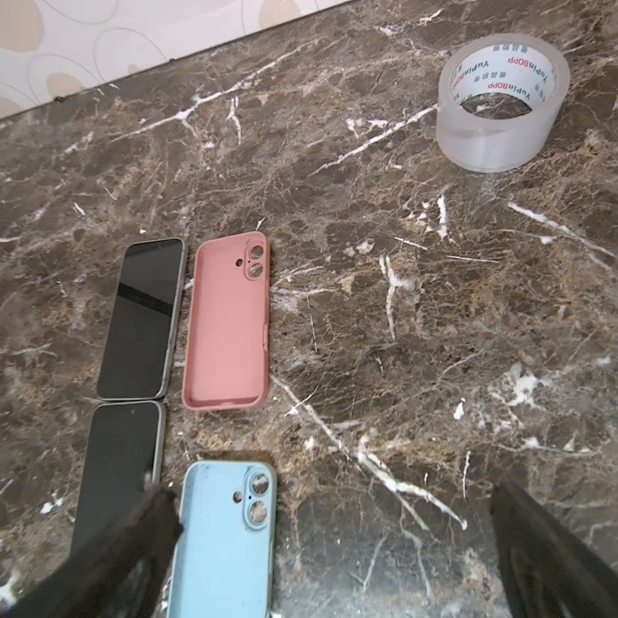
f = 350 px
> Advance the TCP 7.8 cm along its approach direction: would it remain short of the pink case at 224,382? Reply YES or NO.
YES
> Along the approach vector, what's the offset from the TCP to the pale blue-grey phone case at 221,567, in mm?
81 mm
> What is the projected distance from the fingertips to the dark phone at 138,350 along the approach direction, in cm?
20.3 cm
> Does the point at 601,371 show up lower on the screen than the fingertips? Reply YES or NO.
NO
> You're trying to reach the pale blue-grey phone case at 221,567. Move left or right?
left
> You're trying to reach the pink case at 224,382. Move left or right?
left
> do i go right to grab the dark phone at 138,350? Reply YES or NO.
NO
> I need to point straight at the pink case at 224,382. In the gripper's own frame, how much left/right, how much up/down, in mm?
left by 93 mm, then down by 97 mm
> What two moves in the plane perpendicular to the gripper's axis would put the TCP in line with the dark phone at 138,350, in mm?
left by 179 mm, then down by 87 mm
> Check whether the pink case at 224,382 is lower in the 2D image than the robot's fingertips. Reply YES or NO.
NO
